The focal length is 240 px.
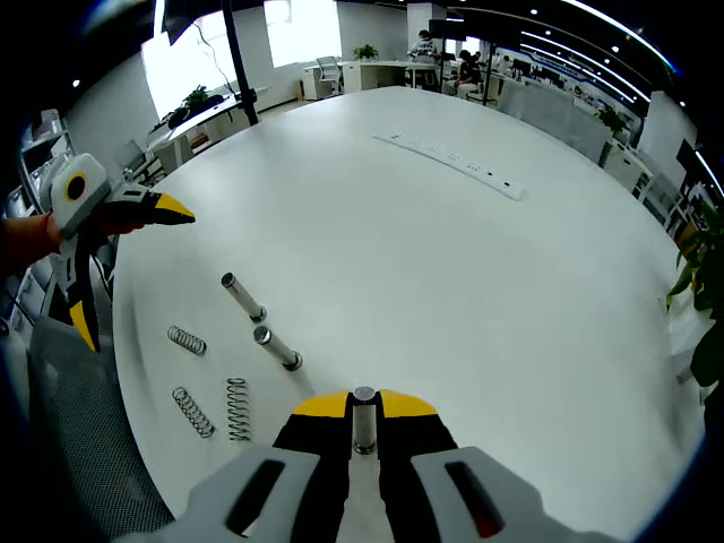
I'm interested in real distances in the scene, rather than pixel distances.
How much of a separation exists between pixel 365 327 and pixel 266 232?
17.1cm

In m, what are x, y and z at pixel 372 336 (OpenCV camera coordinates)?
(0.006, 0.044, 0.188)

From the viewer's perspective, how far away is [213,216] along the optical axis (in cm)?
30.1

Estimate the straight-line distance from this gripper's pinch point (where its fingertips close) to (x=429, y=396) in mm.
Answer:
59

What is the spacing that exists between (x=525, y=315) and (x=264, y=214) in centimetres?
32.5

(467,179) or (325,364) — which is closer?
(325,364)

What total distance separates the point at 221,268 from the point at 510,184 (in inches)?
16.84

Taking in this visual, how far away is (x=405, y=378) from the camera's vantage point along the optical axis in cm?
16.7

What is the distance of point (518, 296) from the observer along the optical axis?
7.84 inches

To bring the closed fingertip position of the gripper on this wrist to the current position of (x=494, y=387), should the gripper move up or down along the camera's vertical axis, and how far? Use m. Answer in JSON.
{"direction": "down", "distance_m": 0.022}

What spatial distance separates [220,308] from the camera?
21.0cm

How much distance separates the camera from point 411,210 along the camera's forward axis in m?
0.273

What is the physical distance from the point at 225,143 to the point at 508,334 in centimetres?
76.7

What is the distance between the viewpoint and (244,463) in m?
0.049

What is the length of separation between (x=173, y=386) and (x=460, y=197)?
0.402 meters

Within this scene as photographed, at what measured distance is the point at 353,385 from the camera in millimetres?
166

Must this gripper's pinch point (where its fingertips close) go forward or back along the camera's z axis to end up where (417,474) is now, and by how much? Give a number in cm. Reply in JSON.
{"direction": "back", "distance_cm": 7.4}

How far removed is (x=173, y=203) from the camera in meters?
0.176

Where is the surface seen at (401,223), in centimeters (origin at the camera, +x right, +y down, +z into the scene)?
(4.0, -6.5, 26.1)

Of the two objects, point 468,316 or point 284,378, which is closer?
point 284,378

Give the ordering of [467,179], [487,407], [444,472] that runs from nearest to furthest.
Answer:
[444,472], [487,407], [467,179]

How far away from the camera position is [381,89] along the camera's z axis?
751 millimetres

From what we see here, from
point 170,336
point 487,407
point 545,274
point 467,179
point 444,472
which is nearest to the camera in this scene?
point 444,472

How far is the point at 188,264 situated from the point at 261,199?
139mm

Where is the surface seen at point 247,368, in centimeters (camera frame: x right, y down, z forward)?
(-10.0, 7.4, 17.5)

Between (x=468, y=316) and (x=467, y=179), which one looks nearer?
(x=468, y=316)

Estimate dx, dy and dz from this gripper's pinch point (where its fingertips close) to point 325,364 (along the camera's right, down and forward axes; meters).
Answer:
(-0.036, 0.003, 0.051)
